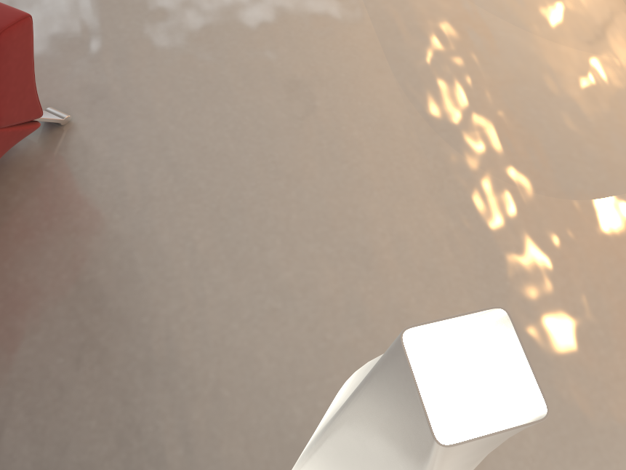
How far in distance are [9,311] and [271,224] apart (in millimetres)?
1035

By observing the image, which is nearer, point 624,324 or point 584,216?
point 624,324

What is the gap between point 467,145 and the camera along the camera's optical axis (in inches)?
116

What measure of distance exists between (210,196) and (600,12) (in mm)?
2358

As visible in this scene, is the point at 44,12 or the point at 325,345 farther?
the point at 44,12

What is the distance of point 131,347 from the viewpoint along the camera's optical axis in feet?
7.78

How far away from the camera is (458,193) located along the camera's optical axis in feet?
9.24

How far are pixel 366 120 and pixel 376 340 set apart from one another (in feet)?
3.47

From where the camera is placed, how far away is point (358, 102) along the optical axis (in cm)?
301

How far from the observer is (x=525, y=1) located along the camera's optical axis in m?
3.44

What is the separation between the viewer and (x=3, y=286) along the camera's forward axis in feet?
8.02

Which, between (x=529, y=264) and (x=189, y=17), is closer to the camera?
(x=529, y=264)

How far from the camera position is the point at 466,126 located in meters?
3.00

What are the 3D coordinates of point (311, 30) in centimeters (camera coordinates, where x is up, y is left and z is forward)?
(101, 1, 320)

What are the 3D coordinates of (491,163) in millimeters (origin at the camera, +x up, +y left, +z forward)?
(325, -808, 2909)

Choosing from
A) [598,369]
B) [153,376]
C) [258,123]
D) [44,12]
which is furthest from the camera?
[44,12]

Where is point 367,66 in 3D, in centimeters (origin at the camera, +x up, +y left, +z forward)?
(81, -26, 312)

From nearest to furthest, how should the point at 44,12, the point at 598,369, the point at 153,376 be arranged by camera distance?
the point at 153,376
the point at 598,369
the point at 44,12

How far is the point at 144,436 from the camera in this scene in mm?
2226

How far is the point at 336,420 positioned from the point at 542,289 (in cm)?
209

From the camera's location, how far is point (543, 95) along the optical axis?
313 centimetres

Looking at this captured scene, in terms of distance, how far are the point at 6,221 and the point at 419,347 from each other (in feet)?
7.27

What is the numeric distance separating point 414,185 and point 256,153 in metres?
0.71
